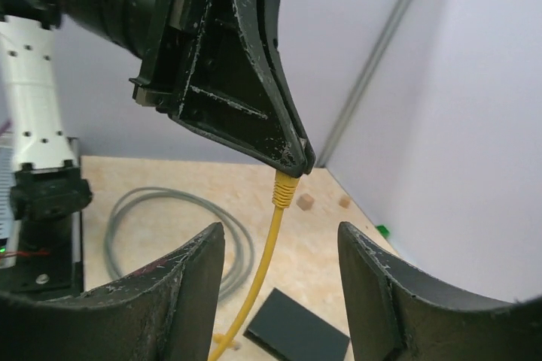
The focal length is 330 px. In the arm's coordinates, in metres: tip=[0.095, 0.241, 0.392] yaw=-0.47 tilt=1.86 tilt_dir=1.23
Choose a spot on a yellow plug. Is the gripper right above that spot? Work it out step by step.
Yellow plug: pixel (286, 183)
Spot straight below the gripper: below the picture
Offset right in the picture ≈ 0.004 m
Offset up in the picture ≈ 0.046 m
Picture right, in the arm's axes = (cos(yaw), sin(yaw)) = (cos(-0.47), sin(-0.47)) = (0.892, -0.453)
Picture up, in the arm's axes = (-sin(yaw), cos(yaw)) = (0.453, 0.892)
Move = offset right * picture right + offset up * picture up = 0.004 * (0.892, -0.453) + 0.046 * (0.453, 0.892) = (0.024, 0.039) m
New position = tip + move = (0.095, 0.241) + (0.024, 0.039) = (0.119, 0.280) m
Length of the move = sqrt(0.024^2 + 0.039^2) = 0.046 m
Lined up (within 0.02 m)? 0.046 >= 0.02, so no
